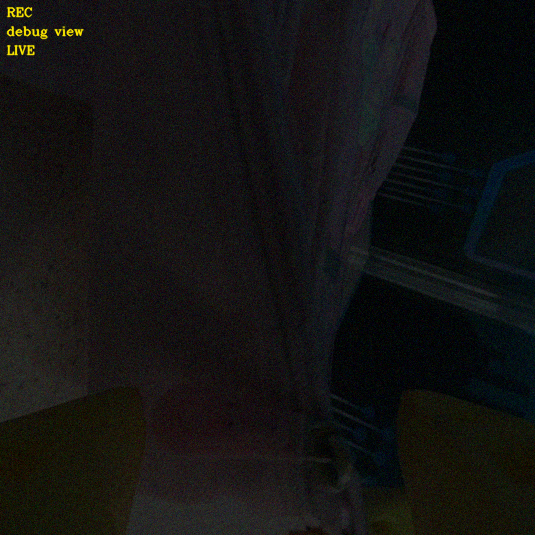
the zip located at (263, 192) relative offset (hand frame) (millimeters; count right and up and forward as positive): [-2, 38, 23]
